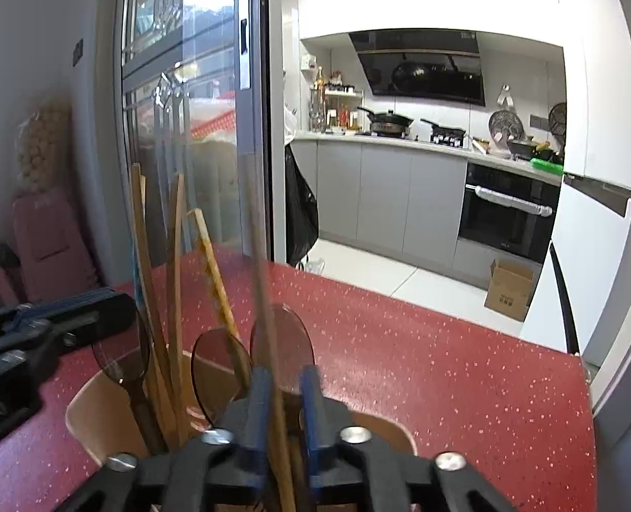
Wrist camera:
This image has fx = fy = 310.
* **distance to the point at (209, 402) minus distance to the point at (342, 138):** -184.7 cm
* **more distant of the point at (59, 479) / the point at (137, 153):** The point at (137, 153)
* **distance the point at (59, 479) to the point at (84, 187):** 128.2 cm
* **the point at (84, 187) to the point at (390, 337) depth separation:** 66.7 cm
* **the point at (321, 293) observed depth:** 49.5 cm
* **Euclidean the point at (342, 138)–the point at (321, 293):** 172.9 cm
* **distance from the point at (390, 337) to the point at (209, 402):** 29.0 cm
